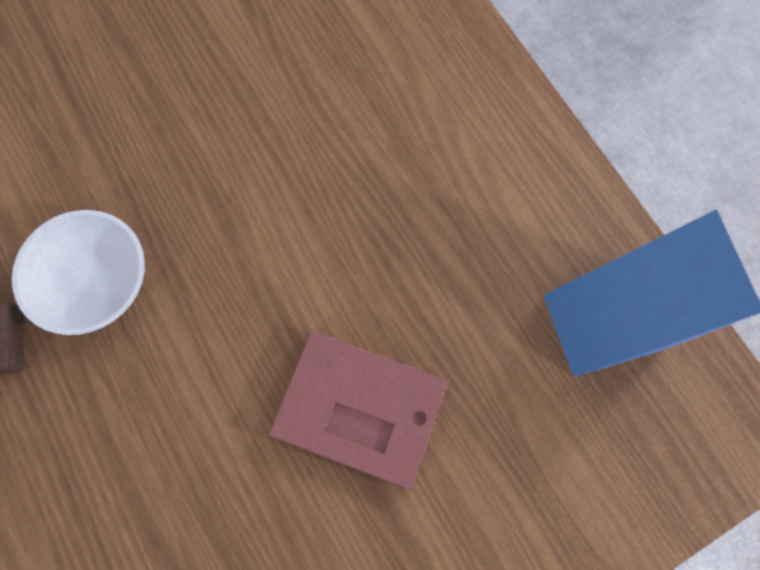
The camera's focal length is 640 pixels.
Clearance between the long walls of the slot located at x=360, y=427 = 1.9 cm
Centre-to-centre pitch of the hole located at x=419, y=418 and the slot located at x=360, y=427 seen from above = 3.8 cm
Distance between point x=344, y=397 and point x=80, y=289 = 19.2 cm
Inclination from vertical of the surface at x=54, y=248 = 44 degrees
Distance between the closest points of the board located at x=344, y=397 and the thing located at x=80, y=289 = 11.1 cm
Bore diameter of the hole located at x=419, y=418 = 0.9 cm
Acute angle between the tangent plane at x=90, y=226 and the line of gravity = 36 degrees
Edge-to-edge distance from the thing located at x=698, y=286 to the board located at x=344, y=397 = 8.2 cm
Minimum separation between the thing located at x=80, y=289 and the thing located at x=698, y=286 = 26.5 cm
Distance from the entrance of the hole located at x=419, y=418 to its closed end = 0.4 cm
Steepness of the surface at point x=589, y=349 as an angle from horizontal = 58 degrees
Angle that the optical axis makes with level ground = 74 degrees
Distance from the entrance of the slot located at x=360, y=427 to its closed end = 0.4 cm
